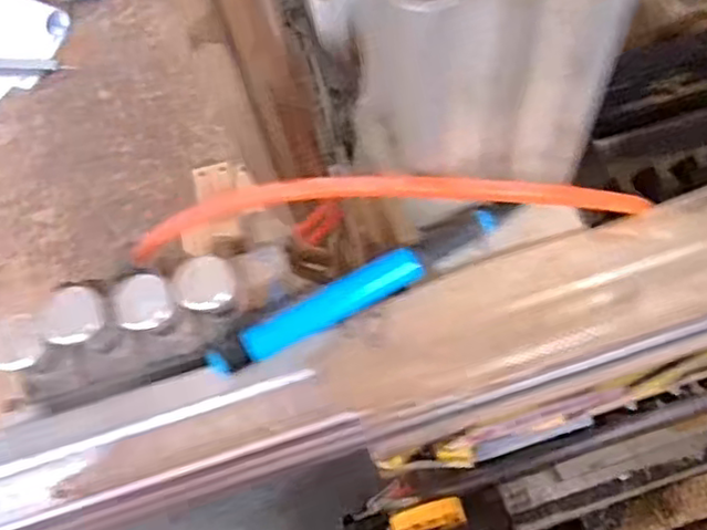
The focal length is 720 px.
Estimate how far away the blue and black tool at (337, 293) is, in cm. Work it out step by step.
Opposite edges: (210, 367), (503, 216)
True size across the line of sight ≈ 11.7 cm
Apparent size = √((503 - 210)² + (367 - 216)²) = 330 px
Distance from the camera = focal length × true size / apparent size = 720 × 11.7 / 330 = 25.5 cm
